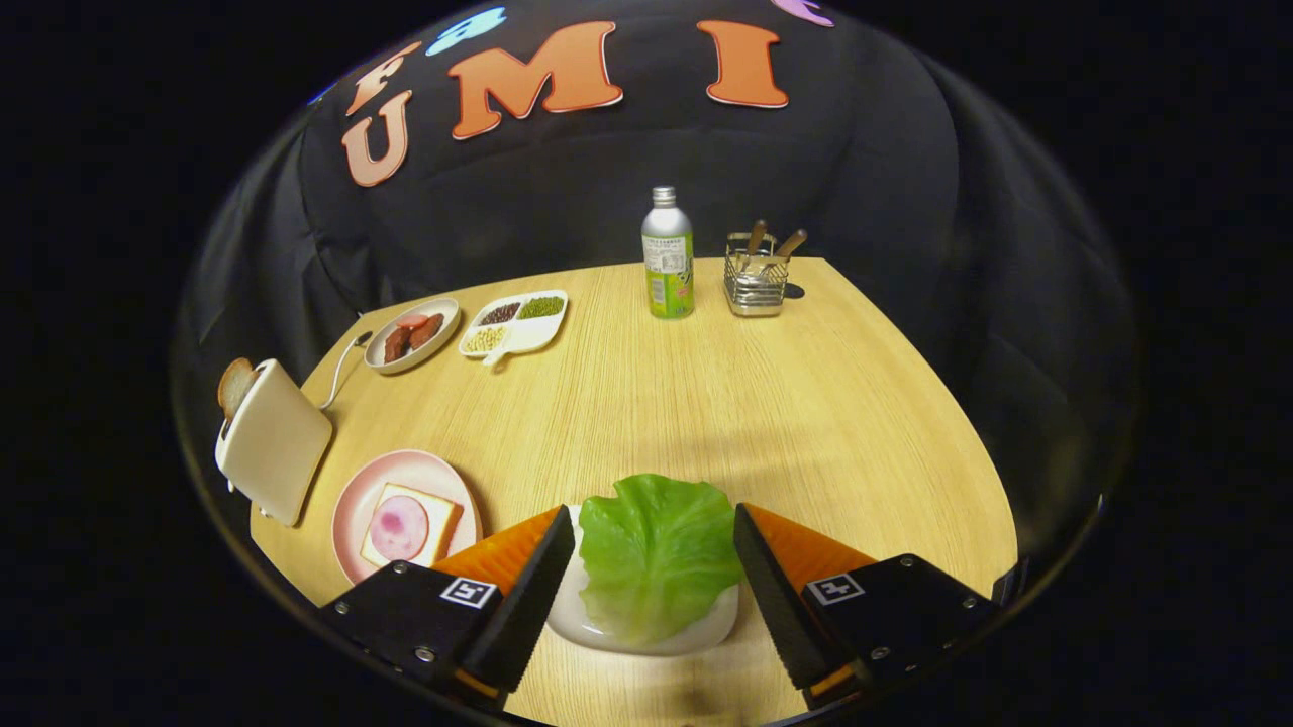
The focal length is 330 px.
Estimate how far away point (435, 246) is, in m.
0.658
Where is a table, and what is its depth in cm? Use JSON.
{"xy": [706, 403], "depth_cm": 31.8}
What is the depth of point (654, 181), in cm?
53.1
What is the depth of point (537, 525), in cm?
11.8
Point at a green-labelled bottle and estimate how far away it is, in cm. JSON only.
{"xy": [668, 255], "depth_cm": 36.8}
